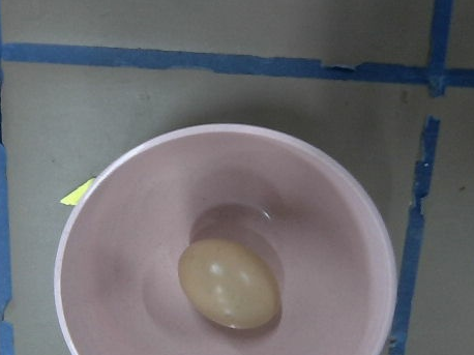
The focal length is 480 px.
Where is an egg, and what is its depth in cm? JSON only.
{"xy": [227, 280], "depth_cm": 24.3}
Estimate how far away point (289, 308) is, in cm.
27.0
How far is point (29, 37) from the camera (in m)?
0.253
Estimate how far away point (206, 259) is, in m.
0.246
